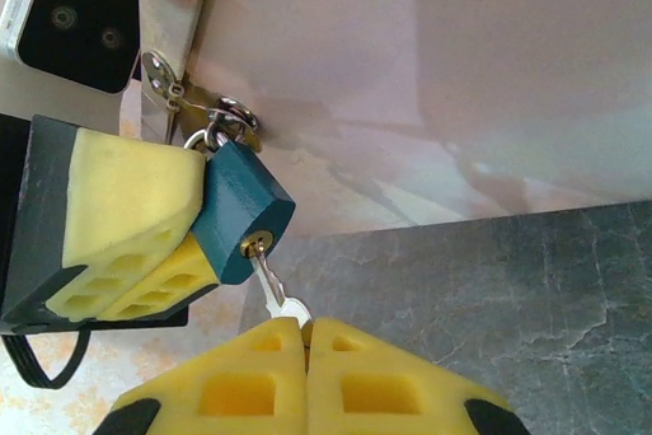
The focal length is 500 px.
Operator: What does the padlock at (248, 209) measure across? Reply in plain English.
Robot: The true width of the padlock at (248, 209) is 2.0 cm.
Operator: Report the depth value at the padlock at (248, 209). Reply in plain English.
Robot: Relative to the camera, the padlock at (248, 209) sits at a depth of 10.9 cm.
